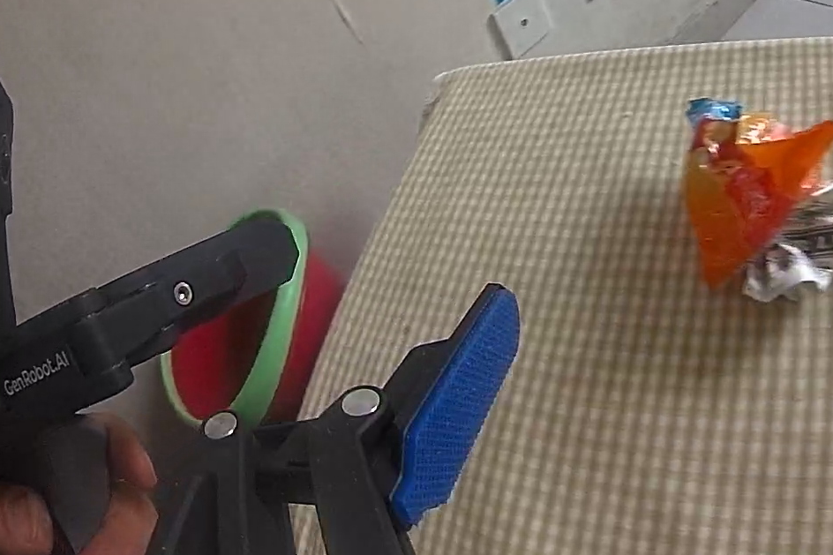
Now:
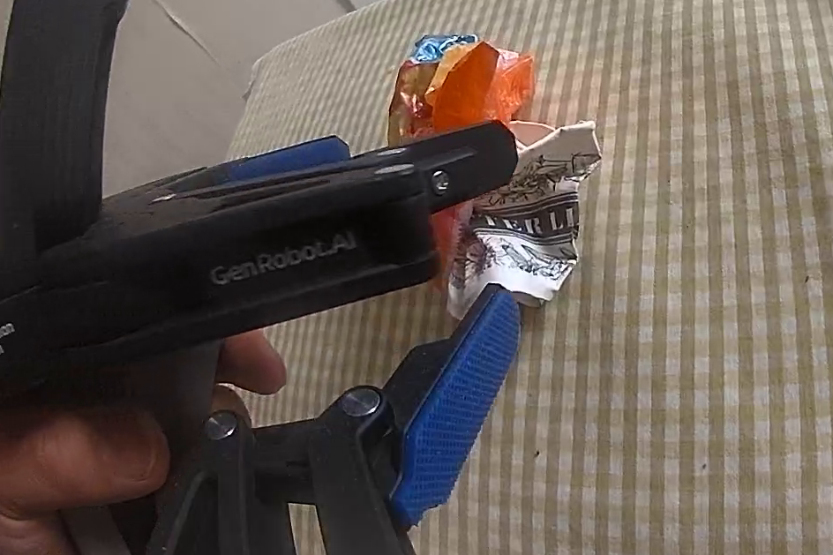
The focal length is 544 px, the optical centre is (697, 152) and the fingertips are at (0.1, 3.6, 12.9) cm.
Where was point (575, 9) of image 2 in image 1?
[798, 99]
